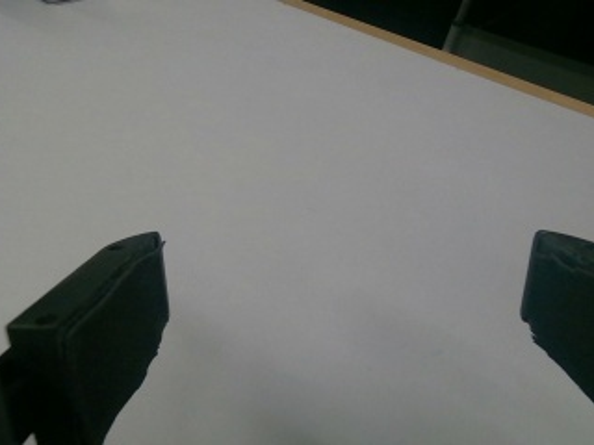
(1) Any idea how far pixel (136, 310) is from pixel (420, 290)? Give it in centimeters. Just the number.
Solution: 13.4
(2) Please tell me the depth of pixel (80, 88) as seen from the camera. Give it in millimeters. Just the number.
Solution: 254
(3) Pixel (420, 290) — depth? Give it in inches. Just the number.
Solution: 7.1
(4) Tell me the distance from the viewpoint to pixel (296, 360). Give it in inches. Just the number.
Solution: 5.8
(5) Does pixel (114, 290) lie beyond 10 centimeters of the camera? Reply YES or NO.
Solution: NO.
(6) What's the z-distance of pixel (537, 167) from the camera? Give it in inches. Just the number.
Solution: 10.7
